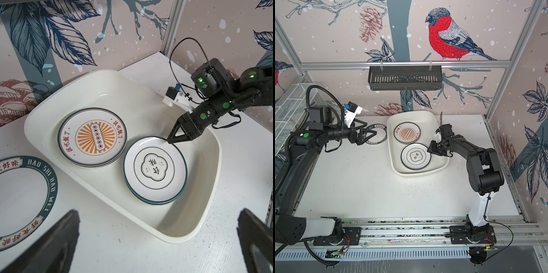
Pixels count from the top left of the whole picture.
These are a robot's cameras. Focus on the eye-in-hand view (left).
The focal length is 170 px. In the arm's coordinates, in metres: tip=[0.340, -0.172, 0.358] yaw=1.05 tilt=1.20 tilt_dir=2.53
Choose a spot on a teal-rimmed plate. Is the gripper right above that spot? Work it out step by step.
Teal-rimmed plate: at (1, 205)
Where the gripper would land: (119, 262)
Offset right in the image ~ -0.256 m
Offset up in the image ~ 0.085 m
Image right, in the arm's axes = (cos(yaw), sin(yaw)) = (cos(1.05), sin(1.05)) = (0.498, 0.867)
Image up, in the arm's axes = (-sin(yaw), cos(yaw)) = (-0.867, 0.498)
Move = offset right * image right + offset up * image up = -0.256 * (0.498, 0.867) + 0.085 * (-0.867, 0.498) = (-0.201, -0.180) m
New position = tip + move = (0.340, -0.172) + (-0.201, -0.180) = (0.139, -0.352) m
Distance to move = sqrt((-0.201)**2 + (-0.180)**2) = 0.270 m
Lined up (within 0.02 m)? 0.270 >= 0.02, so no
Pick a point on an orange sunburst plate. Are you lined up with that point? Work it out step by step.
Orange sunburst plate: at (90, 139)
Where the gripper would land: (119, 262)
Offset right in the image ~ -0.119 m
Offset up in the image ~ 0.254 m
Image right, in the arm's axes = (cos(yaw), sin(yaw)) = (cos(1.05), sin(1.05)) = (0.498, 0.867)
Image up, in the arm's axes = (-sin(yaw), cos(yaw)) = (-0.867, 0.498)
Move = offset right * image right + offset up * image up = -0.119 * (0.498, 0.867) + 0.254 * (-0.867, 0.498) = (-0.279, 0.023) m
New position = tip + move = (0.340, -0.172) + (-0.279, 0.023) = (0.061, -0.149) m
Distance to move = sqrt((-0.279)**2 + 0.023**2) = 0.280 m
Lined up (within 0.02 m)? 0.280 >= 0.02, so no
